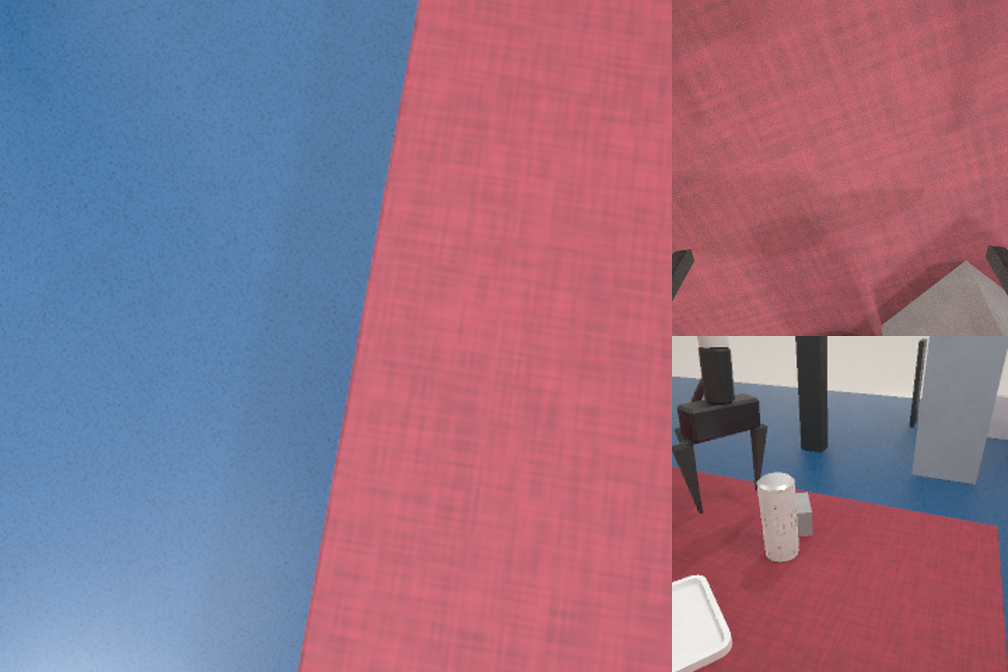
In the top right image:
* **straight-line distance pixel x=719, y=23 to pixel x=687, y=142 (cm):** 6
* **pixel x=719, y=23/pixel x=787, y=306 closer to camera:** pixel x=719, y=23
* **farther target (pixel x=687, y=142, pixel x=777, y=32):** pixel x=687, y=142
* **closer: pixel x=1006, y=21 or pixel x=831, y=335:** pixel x=1006, y=21
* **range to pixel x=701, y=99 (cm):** 14
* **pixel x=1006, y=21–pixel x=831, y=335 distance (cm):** 20
